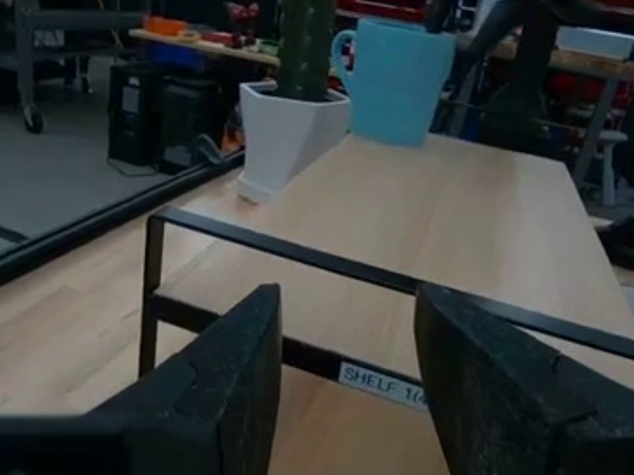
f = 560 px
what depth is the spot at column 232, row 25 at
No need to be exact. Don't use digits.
three hundred thirty-six centimetres
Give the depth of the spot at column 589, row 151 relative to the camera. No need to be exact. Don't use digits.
two hundred thirty-seven centimetres
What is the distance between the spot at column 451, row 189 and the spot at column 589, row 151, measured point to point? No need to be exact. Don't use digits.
two hundred twenty-six centimetres
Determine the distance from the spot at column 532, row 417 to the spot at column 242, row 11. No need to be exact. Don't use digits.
three hundred fifty-six centimetres
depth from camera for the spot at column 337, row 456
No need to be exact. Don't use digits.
thirty-five centimetres
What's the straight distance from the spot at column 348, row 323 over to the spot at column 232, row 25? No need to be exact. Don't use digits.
three hundred forty-five centimetres
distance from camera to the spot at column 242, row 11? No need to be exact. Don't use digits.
three hundred thirty-one centimetres
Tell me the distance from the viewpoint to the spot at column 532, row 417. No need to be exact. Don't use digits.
six centimetres
